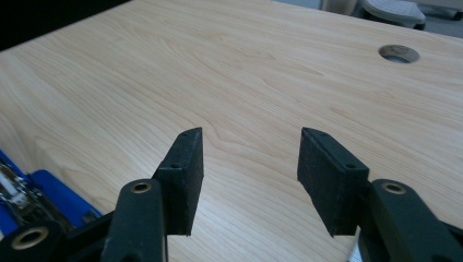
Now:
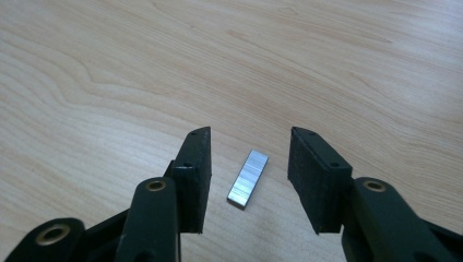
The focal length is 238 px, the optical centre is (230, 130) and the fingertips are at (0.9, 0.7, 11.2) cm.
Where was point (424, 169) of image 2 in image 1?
out of view
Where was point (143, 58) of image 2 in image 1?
[259, 124]
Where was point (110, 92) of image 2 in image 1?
[234, 149]
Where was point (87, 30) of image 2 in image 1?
[213, 97]
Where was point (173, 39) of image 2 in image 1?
[282, 111]
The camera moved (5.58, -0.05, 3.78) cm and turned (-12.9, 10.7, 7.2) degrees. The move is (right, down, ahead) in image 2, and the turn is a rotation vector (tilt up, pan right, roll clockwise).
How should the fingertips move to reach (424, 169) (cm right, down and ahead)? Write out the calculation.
In image 1: out of view, so can't triangulate
Estimated depth ≈ 15.9 cm
Right of the camera = (x − centre x) × depth / focal length = (424 − 230) × 15.9 / 238 = 13.0 cm
Down from the camera = (y − centre y) × depth / focal length = (169 − 130) × 15.9 / 238 = 2.6 cm
From the fingertips = (right, down, depth) − fingertips = (13.0, 2.6, 15.9) − (0.9, 0.7, 11.2) = (12.1, 1.9, 4.7) cm
Between the fingers? no
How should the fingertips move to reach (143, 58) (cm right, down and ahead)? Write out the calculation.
In image 1: (259, 124)
Lens distortion: small
Corrected for the turn = (259, 124) rotated by (12.9, -10.7, -7.2) degrees = (210, 68)
Shift in x = 210 − 143 = 67 px
Pixels from centre = 210 − 230 = -20 px
Depth = (focal length × move right − pixels from centre × move ahead) / shift = (238 × 5.58 − (-20) × 3.78) / 67 = (1328.04 − (-75.6)) / 67 = 1403.64 / 67 = 20.9 cm
Right of the camera = (x − centre x) × depth / focal length = (143 − 230) × 20.9 / 238 = -7.6 cm
Down from the camera = (y − centre y) × depth / focal length = (58 − 130) × 20.9 / 238 = -6.3 cm
From the fingertips = (right, down, depth) − fingertips = (-7.6, -6.3, 20.9) − (0.9, 0.7, 11.2) = (-8.5, -7.0, 9.7) cm
Between the fingers? no
